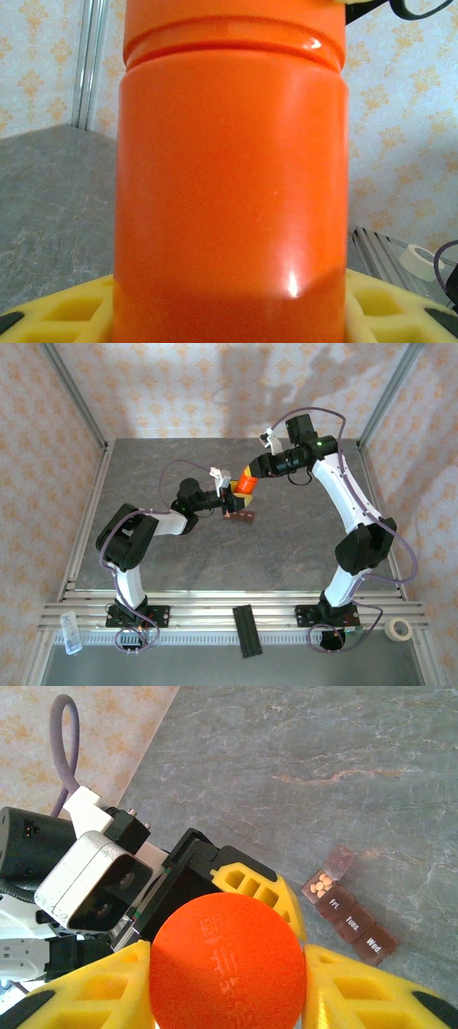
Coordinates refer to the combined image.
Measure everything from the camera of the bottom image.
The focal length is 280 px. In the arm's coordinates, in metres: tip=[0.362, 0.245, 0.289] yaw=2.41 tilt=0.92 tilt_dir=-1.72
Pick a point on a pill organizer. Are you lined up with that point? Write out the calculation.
Pill organizer: at (351, 916)
Going straight down, the gripper lands at: (232, 960)
Error right in the image ≈ -0.018 m (measured in the arm's xy plane; from this camera angle, the point appears right of the landing spot)
Error up in the image ≈ 0.026 m
Image right, in the arm's axes = (cos(yaw), sin(yaw)) = (cos(2.41), sin(2.41)) = (-0.744, 0.668)
Image up, in the arm's axes = (-sin(yaw), cos(yaw)) = (-0.668, -0.744)
Move = error right × image right + error up × image up = -0.018 × (-0.744, 0.668) + 0.026 × (-0.668, -0.744) = (-0.004, -0.031) m
Target = tip + move = (0.362, 0.245) + (-0.004, -0.031) = (0.358, 0.214) m
Length of the move = √((-0.004)² + (-0.031)²) = 0.031 m
Lined up (within 0.02 m)? 0.031 ≥ 0.02, so no
